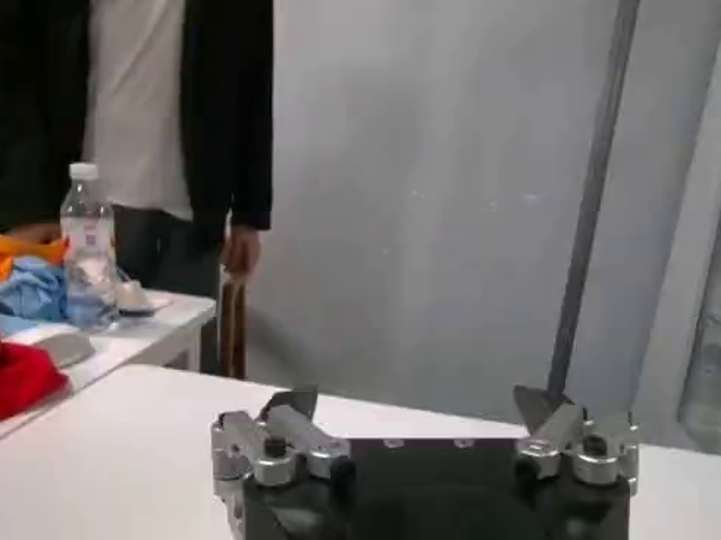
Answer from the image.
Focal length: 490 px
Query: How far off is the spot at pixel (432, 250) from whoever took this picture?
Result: 1762 mm
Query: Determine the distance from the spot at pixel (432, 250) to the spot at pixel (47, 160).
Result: 1218 mm
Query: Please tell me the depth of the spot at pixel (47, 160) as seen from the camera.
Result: 835 mm
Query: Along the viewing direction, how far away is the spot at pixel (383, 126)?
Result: 1722 mm
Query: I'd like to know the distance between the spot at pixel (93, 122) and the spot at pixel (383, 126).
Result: 1037 mm
